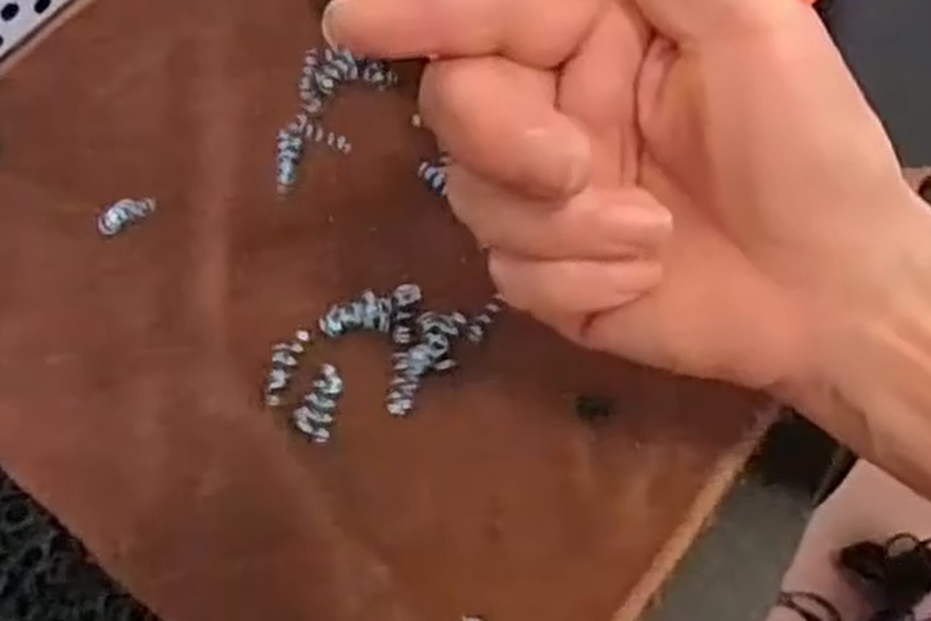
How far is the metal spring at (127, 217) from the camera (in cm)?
32.5
